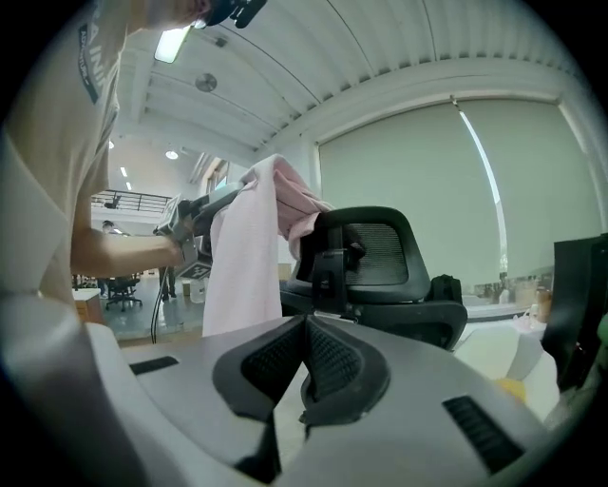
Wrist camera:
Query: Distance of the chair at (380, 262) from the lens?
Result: 26.7 cm
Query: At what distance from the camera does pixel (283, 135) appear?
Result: 179.0 cm
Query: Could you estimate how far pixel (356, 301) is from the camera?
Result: 24.7 cm
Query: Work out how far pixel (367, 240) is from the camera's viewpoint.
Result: 27.2 cm
